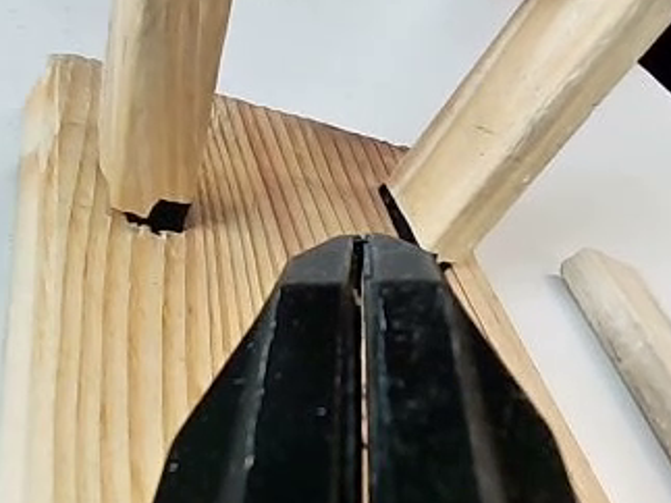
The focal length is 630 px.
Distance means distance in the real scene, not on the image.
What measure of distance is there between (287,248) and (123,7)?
0.249 ft

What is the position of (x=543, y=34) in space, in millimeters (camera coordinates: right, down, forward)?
(60, -63, 178)

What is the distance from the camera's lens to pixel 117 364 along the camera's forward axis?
12.9 centimetres

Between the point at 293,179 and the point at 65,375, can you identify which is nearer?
the point at 65,375

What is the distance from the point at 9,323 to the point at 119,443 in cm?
3.7

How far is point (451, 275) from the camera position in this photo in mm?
207

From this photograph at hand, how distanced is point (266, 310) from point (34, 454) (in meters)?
0.064

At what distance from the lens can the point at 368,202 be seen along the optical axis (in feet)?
0.696

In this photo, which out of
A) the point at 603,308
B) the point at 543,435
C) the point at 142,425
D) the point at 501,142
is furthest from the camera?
the point at 603,308

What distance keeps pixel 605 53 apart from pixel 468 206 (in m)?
0.058

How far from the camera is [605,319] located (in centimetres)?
26.5

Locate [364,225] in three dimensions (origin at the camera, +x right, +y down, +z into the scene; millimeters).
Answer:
(9, -8, 202)

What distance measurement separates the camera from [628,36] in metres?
0.166

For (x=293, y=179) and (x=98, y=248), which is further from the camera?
(x=293, y=179)

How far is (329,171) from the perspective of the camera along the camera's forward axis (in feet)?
0.702

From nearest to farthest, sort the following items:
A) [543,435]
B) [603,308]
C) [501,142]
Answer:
[543,435]
[501,142]
[603,308]

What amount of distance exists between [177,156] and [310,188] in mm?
63

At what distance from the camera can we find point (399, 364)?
66 millimetres

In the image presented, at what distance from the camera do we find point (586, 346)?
26.6cm

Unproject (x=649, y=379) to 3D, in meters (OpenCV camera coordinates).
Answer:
(0.120, 0.048, 0.243)

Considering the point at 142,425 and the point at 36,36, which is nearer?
the point at 142,425

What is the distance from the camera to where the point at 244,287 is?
0.159 metres

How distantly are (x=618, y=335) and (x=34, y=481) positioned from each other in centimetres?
22.3
